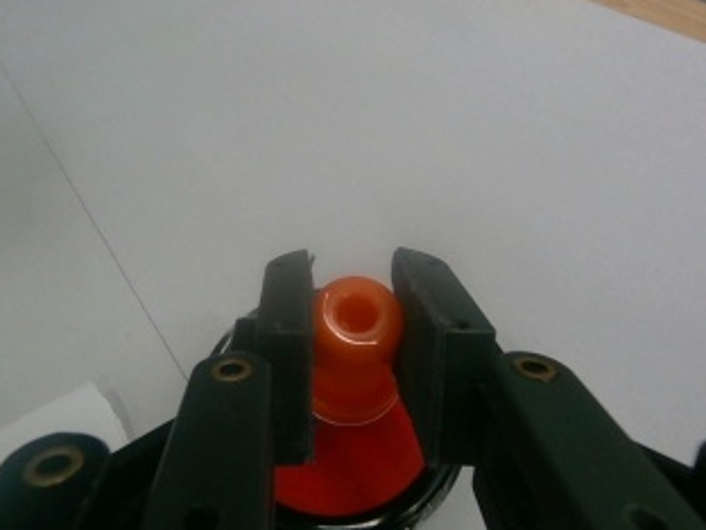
what depth is point x=59, y=386 at
I need it in centimeters. No need to be exact. Spell it out. -> fourteen centimetres
Find the real distance, not the image one, between point x=283, y=180 and point x=657, y=309. I need it in centimeters. No need to be exact. Spell it out. -> thirteen centimetres
camera to point x=580, y=193 longer than camera to point x=419, y=340? (yes/no) -> yes
